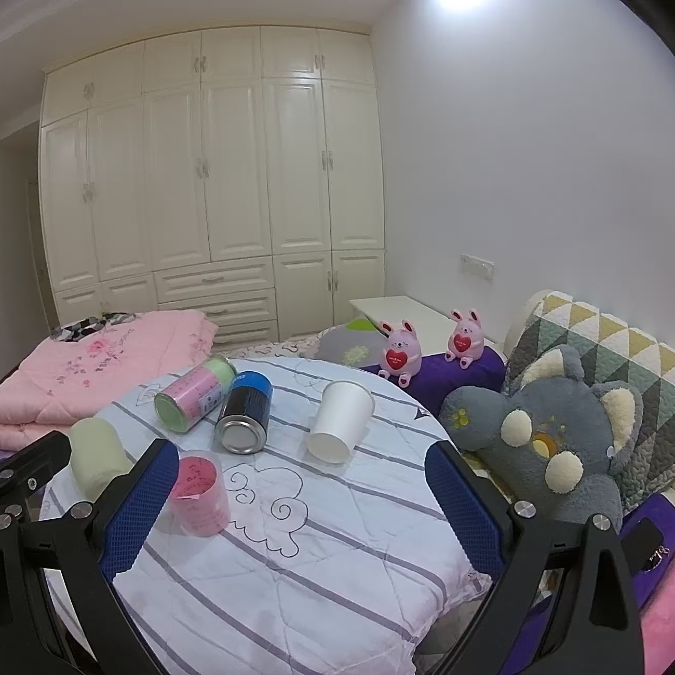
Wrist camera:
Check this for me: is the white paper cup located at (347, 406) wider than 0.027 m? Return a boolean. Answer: True
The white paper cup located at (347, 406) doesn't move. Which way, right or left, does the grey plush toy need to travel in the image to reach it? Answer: Left
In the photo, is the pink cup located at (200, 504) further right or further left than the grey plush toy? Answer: Left
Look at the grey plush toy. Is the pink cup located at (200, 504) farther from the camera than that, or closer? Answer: Closer
